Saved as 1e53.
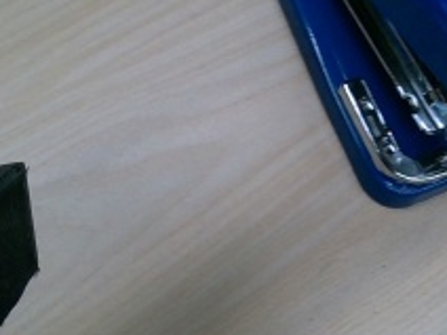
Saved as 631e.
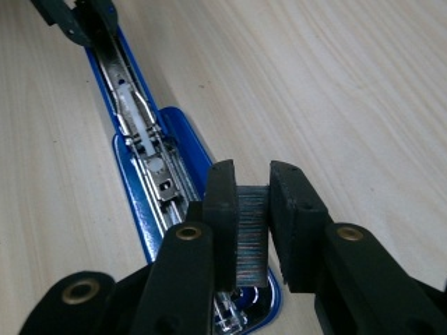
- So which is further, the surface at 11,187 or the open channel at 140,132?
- the surface at 11,187
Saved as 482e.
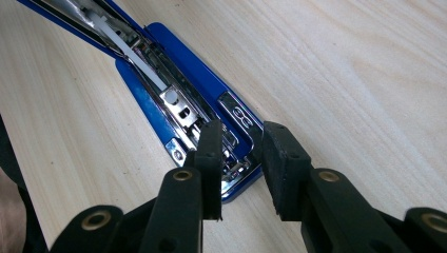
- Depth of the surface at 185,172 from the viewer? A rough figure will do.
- 0.07 metres
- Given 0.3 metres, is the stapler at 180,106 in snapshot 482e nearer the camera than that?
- yep
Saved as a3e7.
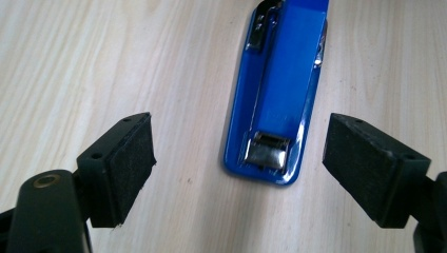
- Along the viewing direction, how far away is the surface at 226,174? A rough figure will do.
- 0.15 metres
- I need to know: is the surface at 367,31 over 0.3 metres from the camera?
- nope
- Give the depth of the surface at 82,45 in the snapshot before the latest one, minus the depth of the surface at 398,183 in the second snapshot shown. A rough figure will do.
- 0.03 metres
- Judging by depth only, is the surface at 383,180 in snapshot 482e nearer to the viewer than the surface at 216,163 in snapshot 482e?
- nope
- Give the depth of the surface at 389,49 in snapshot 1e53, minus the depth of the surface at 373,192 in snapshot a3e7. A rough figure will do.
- 0.10 metres
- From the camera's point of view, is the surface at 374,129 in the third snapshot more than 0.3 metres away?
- nope
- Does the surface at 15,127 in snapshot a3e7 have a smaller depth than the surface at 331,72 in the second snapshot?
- yep
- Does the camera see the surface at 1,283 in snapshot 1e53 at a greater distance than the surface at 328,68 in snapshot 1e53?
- nope
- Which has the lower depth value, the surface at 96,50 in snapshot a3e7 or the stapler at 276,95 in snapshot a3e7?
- the stapler at 276,95 in snapshot a3e7
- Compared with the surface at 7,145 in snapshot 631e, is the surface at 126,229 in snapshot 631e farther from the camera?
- nope
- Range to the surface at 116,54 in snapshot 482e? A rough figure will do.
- 0.15 metres
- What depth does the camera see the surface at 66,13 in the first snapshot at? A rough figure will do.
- 0.19 metres
